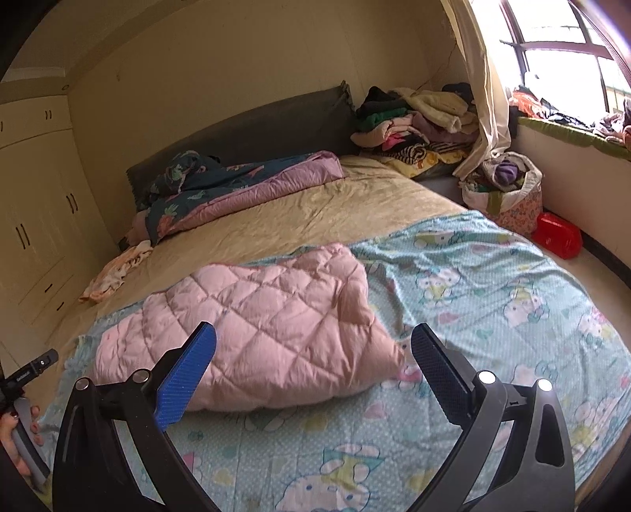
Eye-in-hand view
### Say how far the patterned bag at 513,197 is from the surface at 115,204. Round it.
347 centimetres

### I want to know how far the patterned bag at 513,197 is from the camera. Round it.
95 centimetres

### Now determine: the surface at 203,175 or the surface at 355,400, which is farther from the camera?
The surface at 203,175

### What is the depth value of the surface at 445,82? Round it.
148 centimetres

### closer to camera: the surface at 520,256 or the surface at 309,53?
The surface at 520,256

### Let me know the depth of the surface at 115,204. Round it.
198 centimetres

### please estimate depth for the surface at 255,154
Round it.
178 centimetres

